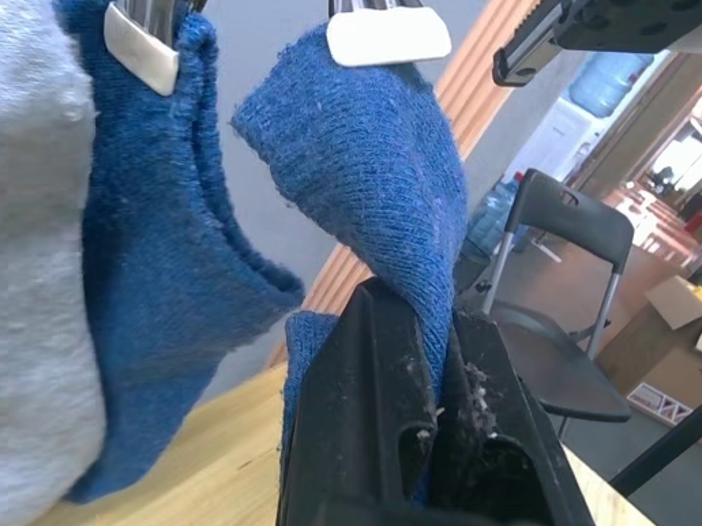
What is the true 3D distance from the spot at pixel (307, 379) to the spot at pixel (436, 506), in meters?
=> 0.023m.
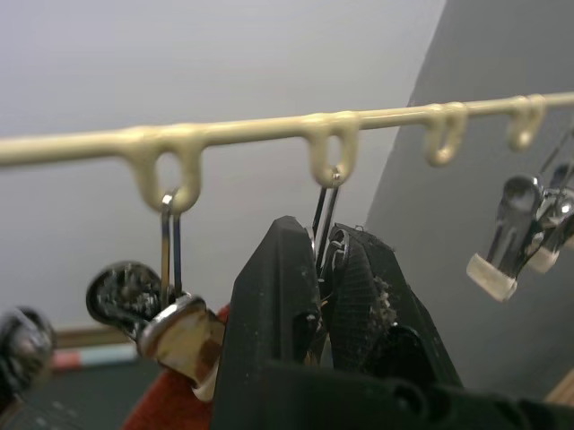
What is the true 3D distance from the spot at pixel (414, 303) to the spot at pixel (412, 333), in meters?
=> 0.007m.
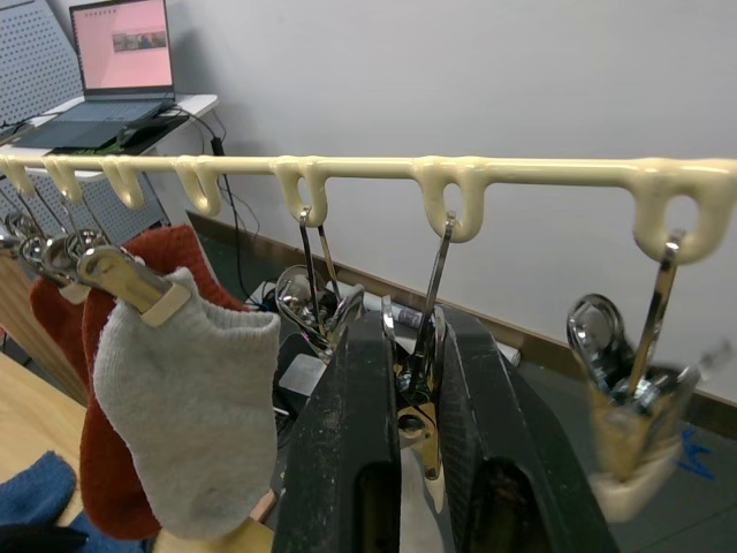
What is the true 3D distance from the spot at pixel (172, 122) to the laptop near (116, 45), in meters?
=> 0.349m.
